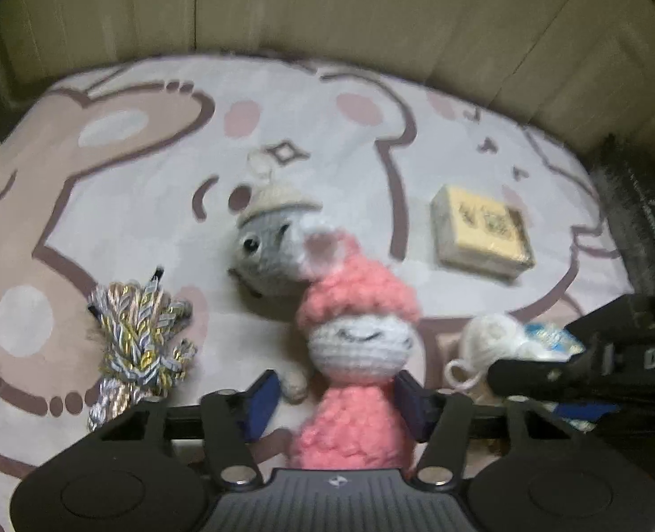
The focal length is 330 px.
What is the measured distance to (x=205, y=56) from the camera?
276 millimetres

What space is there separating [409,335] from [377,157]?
169 mm

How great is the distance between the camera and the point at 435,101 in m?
0.318

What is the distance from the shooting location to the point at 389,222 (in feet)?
0.750

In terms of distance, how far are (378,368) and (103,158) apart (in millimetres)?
247

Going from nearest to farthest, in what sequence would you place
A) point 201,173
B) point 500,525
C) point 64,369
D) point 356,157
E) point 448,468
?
point 500,525 → point 448,468 → point 64,369 → point 201,173 → point 356,157

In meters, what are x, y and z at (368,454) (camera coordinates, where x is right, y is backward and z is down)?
(0.014, -0.104, 0.067)

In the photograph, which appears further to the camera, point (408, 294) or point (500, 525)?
point (408, 294)

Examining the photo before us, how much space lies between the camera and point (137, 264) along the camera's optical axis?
0.178m

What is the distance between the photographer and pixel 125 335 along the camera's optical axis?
11.9cm

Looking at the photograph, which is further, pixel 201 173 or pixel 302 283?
pixel 201 173

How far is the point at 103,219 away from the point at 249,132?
5.01 inches

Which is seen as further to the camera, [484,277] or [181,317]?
[484,277]

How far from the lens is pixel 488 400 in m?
0.140

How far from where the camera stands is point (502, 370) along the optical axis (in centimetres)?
12.9

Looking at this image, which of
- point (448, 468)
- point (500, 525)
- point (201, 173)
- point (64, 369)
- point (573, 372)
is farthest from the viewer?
point (201, 173)

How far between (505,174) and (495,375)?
24.7cm

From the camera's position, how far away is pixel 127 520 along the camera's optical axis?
0.037 meters

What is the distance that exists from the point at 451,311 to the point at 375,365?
0.103 m

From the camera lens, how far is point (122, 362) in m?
0.116

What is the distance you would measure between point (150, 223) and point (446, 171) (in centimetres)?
23.9

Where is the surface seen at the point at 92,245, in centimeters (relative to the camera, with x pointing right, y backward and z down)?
(-15.1, -17.6, -1.7)

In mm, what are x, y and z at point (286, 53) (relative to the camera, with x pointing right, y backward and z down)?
(-44, -296, -225)
